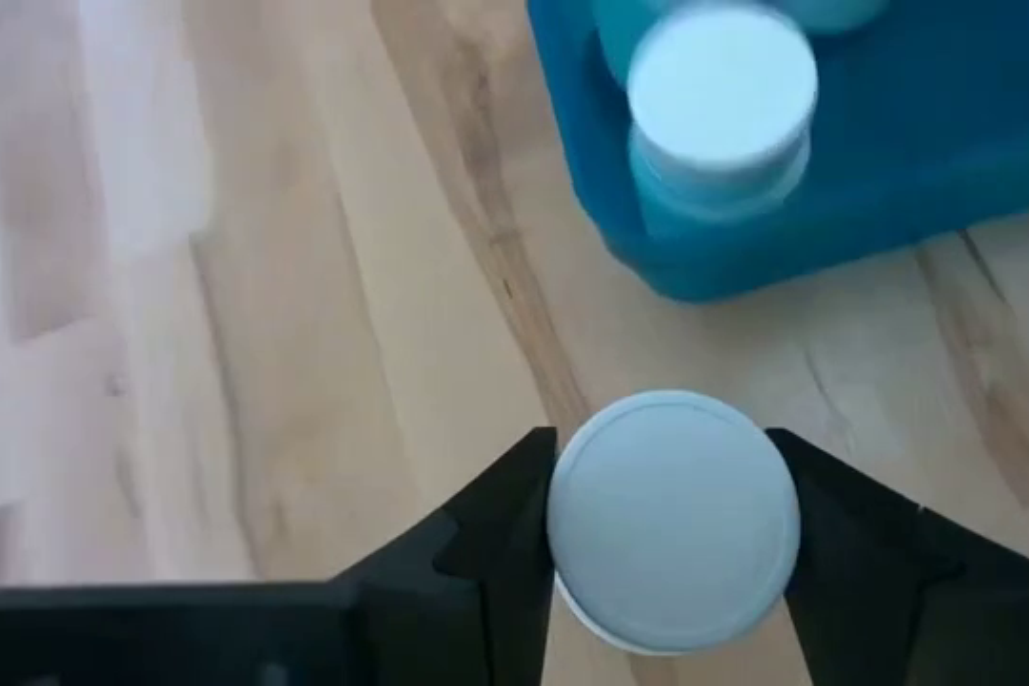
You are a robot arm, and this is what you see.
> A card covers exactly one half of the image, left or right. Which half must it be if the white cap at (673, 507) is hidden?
right
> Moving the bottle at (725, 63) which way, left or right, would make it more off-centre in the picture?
right
